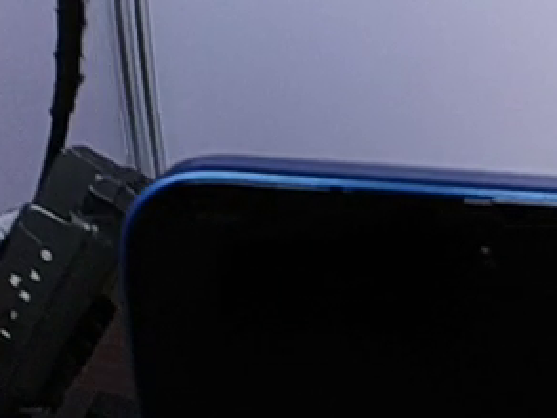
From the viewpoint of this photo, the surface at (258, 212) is 2.9 inches away.
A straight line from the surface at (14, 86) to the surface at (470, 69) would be 16.3 inches long.
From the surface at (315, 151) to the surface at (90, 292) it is 19.7 inches.
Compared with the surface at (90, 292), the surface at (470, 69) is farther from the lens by 14.8 inches.
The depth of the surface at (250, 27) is 23.9 inches.
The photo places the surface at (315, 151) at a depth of 24.7 inches.
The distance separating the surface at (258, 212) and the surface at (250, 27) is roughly 22.1 inches.
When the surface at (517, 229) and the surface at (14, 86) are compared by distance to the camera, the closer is the surface at (517, 229).
